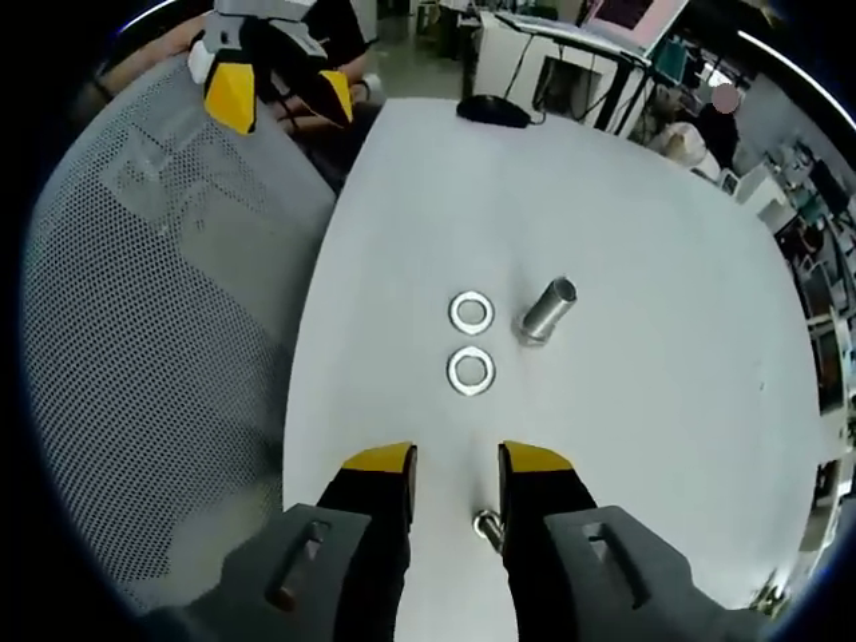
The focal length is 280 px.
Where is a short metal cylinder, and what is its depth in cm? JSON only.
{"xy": [537, 324], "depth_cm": 19.1}
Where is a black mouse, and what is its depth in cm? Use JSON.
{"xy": [483, 107], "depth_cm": 32.7}
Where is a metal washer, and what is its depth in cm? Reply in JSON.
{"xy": [468, 297], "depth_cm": 22.7}
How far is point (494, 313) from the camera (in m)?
0.223
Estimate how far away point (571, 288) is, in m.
0.159
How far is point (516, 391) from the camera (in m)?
0.200
